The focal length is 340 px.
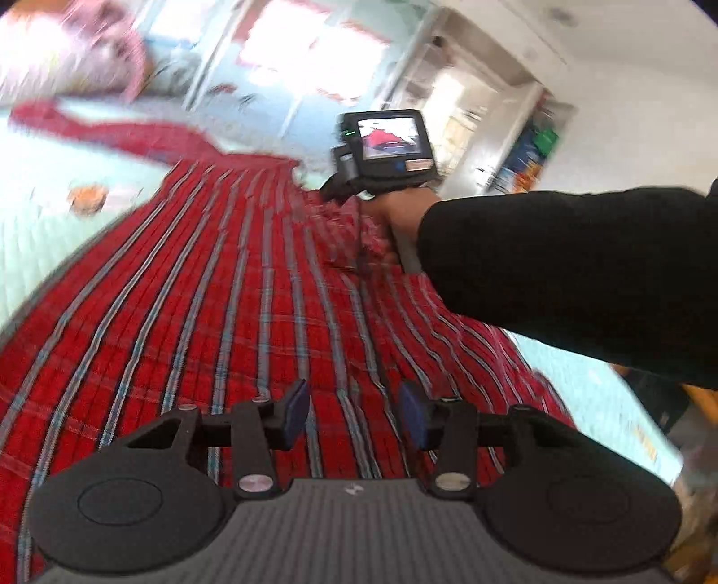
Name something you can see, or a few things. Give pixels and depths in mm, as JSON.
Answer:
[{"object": "long red plaid dress", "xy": [216, 314], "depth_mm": 214}, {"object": "black sleeve", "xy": [561, 269], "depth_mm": 167}]

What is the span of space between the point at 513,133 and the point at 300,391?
2965 mm

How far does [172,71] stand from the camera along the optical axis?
1616mm

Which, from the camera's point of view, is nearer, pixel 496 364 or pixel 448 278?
pixel 448 278

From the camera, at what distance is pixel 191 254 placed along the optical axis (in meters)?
0.257

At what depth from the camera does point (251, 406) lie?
9.5cm

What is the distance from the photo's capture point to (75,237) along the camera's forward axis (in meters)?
0.206

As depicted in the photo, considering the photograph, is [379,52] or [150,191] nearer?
[150,191]

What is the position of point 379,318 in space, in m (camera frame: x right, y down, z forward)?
(0.023, 0.012, 0.308)

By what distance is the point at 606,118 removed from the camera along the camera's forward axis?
1.669 meters

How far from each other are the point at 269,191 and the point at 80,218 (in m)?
0.316

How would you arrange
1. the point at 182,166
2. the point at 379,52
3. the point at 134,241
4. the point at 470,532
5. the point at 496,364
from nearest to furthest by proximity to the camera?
1. the point at 470,532
2. the point at 134,241
3. the point at 496,364
4. the point at 182,166
5. the point at 379,52

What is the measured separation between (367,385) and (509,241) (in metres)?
0.132

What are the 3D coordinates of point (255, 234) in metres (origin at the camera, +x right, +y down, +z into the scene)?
(-0.106, -0.075, 0.344)

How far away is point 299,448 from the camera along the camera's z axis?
0.518 feet

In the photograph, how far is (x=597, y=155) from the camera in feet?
5.761

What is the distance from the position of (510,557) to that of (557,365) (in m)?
0.551

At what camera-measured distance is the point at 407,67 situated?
1991 mm
